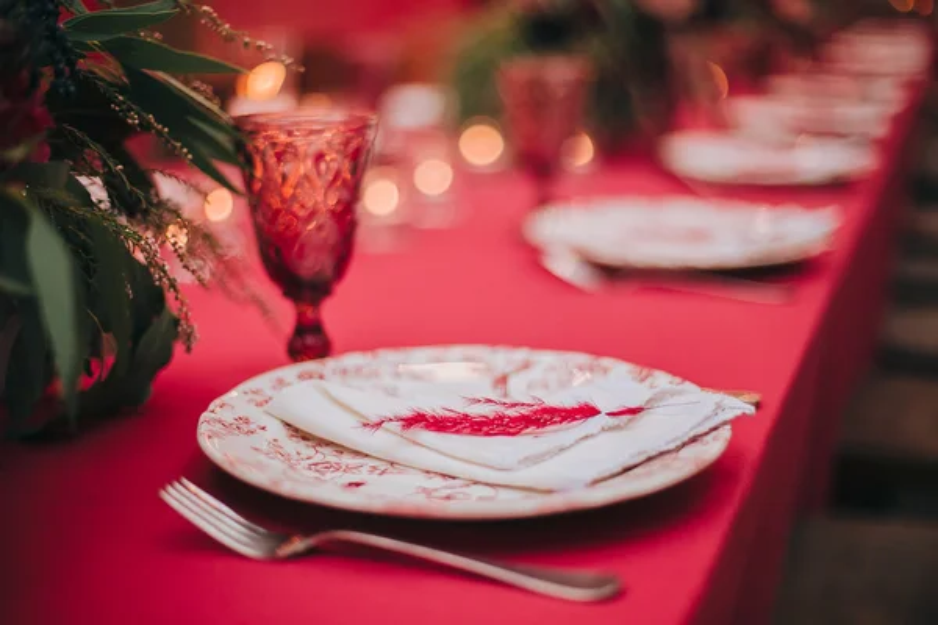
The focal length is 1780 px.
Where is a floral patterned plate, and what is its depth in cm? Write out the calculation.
Pixel: (413, 486)
Opposite edges: (197, 435), (727, 435)
Size in pixels = 727 - 197 = 530 px
Physical size ≈ 25.3 cm
Distance = focal length × physical size / size in pixels = 1780 × 25.3 / 530 = 85.0 cm
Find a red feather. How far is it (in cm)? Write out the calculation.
Pixel: (501, 422)
Opposite edges: (363, 425), (644, 410)
Size in pixels = √((644 - 363)² + (425 - 410)²) = 281 px
Physical size ≈ 14.1 cm
Distance = focal length × physical size / size in pixels = 1780 × 14.1 / 281 = 89.3 cm
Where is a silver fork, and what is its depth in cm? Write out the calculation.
Pixel: (310, 544)
Opposite edges: (160, 497), (616, 594)
Size in pixels = √((616 - 160)² + (594 - 497)²) = 466 px
Physical size ≈ 20.7 cm
Distance = focal length × physical size / size in pixels = 1780 × 20.7 / 466 = 79.1 cm
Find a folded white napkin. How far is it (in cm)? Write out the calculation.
Pixel: (515, 452)
Opposite edges: (266, 410), (749, 410)
Size in pixels = 749 - 266 = 483 px
Physical size ≈ 23.6 cm
Distance = focal length × physical size / size in pixels = 1780 × 23.6 / 483 = 87.0 cm
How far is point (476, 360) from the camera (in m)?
1.013
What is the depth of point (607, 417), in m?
0.883
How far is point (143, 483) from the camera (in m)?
0.886
